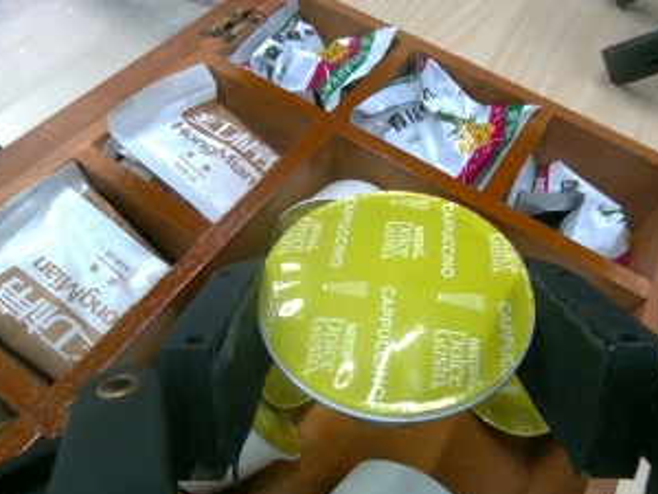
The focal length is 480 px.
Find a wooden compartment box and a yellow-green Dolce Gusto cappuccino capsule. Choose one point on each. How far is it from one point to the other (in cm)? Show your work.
Wooden compartment box: pixel (507, 475), depth: about 16.4 cm
Yellow-green Dolce Gusto cappuccino capsule: pixel (398, 310), depth: about 8.8 cm
Gap in the image plane: about 8.0 cm
Depth gap = 16.4 - 8.8 = 7.6 cm
Distance = sqrt(gap in the image plane^2 + depth gap^2) = sqrt(8.0^2 + 7.6^2) = 11.0 cm
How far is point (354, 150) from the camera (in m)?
0.175
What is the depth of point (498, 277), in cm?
9.1
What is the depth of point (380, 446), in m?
0.165
